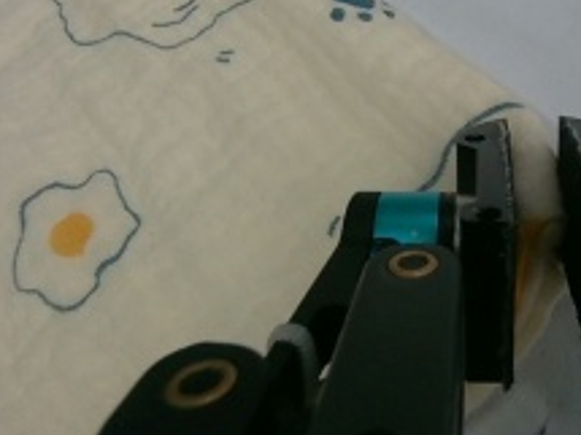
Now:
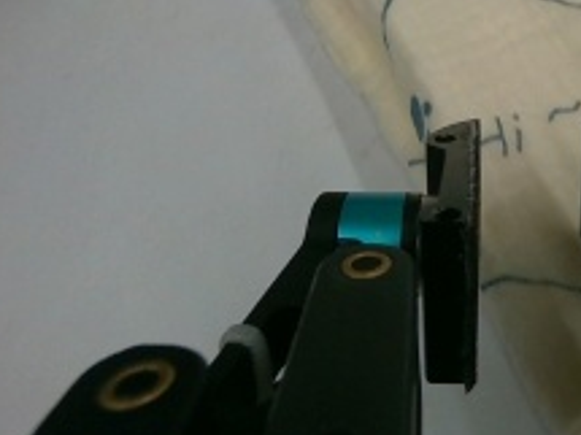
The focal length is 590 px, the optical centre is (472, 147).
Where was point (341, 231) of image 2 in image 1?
on the gripper
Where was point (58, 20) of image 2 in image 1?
out of view
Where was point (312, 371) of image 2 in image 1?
on the gripper
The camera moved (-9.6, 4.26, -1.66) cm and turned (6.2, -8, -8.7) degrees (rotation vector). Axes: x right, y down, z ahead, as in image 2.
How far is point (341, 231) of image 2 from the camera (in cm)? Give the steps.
Same point in image 1: it moves with the camera, so can't triangulate
Depth by eye ≈ 7.8 cm
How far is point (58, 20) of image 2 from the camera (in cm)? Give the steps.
Same point in image 1: out of view, so can't triangulate
Depth by eye ≈ 21.9 cm
